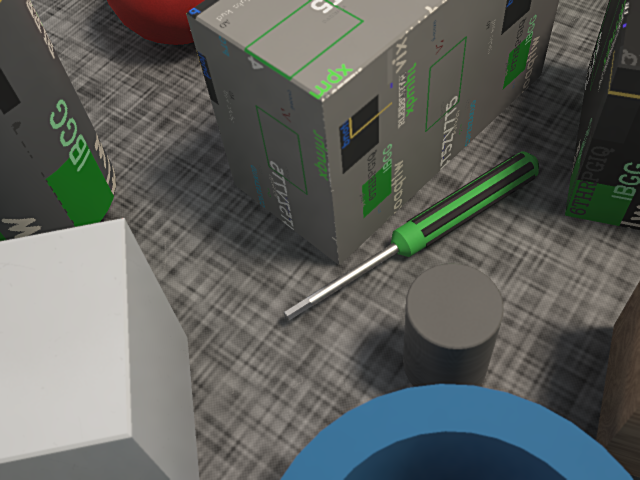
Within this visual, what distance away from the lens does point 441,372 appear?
224 millimetres

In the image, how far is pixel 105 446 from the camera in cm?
16.7

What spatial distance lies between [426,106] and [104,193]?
131 millimetres

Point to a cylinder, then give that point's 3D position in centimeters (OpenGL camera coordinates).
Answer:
[451, 326], at (3.9, -2.5, -21.2)

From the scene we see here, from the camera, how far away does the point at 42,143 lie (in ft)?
0.803

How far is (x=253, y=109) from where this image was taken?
238mm

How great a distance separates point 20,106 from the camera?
0.754ft

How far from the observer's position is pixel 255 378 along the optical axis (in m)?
0.253

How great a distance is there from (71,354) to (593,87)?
0.213 metres

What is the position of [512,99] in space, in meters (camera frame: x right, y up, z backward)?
(0.083, 0.061, -0.312)

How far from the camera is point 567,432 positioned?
0.187 metres

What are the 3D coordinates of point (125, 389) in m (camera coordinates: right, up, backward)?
(-0.046, -0.035, -0.171)

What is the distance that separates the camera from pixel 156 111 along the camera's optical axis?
1.079ft

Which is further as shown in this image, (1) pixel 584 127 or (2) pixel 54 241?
(1) pixel 584 127

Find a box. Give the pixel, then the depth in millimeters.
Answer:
(358,98), 215 millimeters

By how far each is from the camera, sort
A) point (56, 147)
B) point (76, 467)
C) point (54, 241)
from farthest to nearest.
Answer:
point (56, 147) → point (54, 241) → point (76, 467)

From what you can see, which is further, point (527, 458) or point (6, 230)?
point (6, 230)

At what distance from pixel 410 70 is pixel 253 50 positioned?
5.1 cm

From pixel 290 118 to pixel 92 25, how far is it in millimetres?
192
